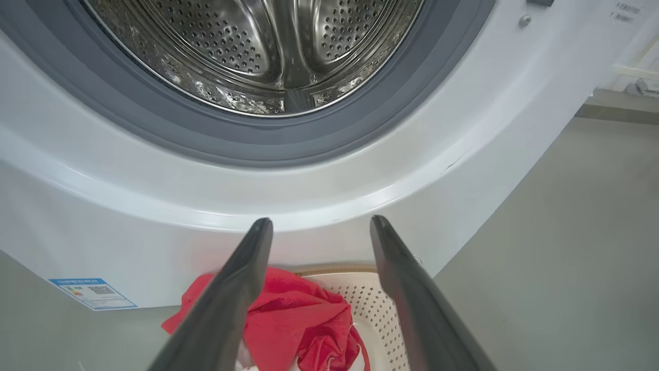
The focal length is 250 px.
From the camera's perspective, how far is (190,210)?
0.902 ft

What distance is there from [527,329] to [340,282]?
44.5 centimetres

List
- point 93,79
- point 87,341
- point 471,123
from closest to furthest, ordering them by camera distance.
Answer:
point 93,79, point 471,123, point 87,341

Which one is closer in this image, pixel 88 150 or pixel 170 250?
pixel 88 150

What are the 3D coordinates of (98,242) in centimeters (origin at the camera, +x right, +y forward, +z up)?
(-25.6, 26.6, -5.1)

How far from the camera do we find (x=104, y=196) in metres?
0.232

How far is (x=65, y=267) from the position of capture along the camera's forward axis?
288 mm

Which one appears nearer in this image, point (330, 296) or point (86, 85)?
point (86, 85)

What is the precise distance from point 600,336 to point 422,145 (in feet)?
2.252

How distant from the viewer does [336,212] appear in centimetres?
31.9

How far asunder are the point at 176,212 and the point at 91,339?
293mm

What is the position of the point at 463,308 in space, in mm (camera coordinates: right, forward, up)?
(273, 506, -230)

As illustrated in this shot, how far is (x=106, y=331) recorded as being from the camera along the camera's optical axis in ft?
1.208

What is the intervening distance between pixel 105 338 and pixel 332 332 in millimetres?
354

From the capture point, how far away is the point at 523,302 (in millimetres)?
551

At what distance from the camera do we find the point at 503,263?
61.3 centimetres

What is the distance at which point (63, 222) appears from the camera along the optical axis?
237 millimetres

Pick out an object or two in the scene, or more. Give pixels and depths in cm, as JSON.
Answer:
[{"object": "white washing machine", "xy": [463, 134], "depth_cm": 26.3}, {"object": "cream basket", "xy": [371, 304], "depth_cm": 42.8}, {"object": "blue label sticker", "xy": [93, 292], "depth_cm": 34.1}]
